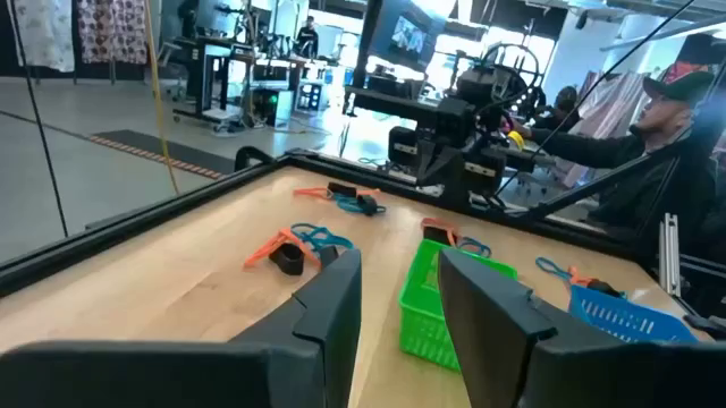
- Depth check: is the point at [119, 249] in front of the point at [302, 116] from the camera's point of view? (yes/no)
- Yes.
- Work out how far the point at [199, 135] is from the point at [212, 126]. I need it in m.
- Approximately 0.38 metres.
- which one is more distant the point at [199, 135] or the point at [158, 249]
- The point at [199, 135] lies farther out.
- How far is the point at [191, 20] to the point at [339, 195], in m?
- That's roughly 4.15 metres.
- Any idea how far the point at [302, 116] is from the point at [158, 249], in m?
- Straight line: 4.48 metres.
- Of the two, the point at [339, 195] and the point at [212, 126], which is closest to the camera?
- The point at [339, 195] sits closer.
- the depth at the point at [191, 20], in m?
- 3.87 metres from the camera.
